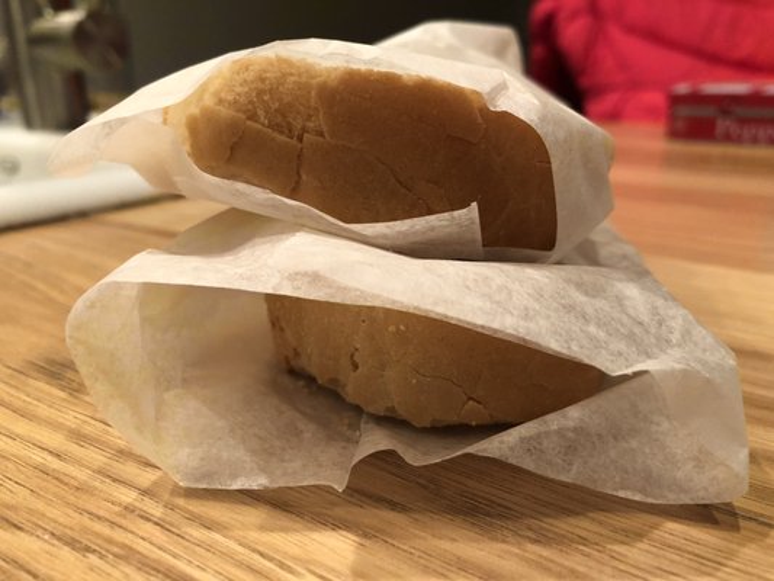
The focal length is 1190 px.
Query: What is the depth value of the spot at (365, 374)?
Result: About 30.4 centimeters.
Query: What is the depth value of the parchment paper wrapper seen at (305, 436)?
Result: About 30.2 centimeters.
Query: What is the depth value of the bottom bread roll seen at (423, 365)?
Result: About 29.6 centimeters.
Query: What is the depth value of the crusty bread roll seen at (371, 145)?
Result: About 29.5 centimeters.
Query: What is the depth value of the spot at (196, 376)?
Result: About 32.3 centimeters.
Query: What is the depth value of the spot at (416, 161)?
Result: About 29.7 centimeters.
